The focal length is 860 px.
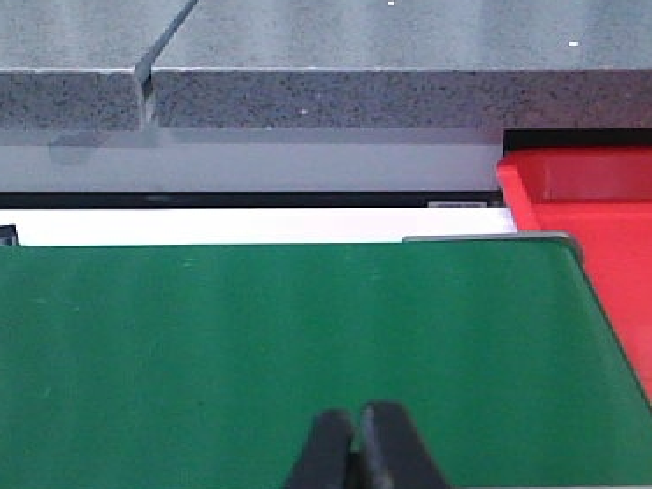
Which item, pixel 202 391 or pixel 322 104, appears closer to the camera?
pixel 202 391

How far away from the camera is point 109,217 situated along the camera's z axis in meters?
0.560

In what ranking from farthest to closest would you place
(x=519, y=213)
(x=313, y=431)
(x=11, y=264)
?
(x=519, y=213), (x=11, y=264), (x=313, y=431)

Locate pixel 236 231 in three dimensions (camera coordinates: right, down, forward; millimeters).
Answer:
(-56, -8, 541)

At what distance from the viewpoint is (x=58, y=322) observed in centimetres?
33.1

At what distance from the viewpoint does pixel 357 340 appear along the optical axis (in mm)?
318

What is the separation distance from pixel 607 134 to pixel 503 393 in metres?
0.304

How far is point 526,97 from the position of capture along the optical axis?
0.516 metres

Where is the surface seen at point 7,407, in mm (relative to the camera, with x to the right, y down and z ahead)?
(-104, 53, 289)

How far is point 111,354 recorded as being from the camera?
31.3 cm

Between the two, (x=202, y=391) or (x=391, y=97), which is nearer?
(x=202, y=391)

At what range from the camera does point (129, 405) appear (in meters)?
0.289

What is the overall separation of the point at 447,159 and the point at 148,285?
260mm

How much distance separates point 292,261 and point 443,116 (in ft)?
0.651

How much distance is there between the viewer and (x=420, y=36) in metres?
0.573

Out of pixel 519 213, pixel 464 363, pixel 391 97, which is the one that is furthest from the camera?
pixel 391 97

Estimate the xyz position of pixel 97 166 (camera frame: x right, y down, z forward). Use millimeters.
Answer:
(-147, -50, 564)

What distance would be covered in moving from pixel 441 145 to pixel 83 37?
24.5cm

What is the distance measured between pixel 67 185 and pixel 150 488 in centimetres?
35.5

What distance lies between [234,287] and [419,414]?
0.339 ft

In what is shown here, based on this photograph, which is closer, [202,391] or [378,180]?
[202,391]

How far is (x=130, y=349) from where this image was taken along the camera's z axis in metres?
0.316

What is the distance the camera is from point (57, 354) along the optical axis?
313 mm
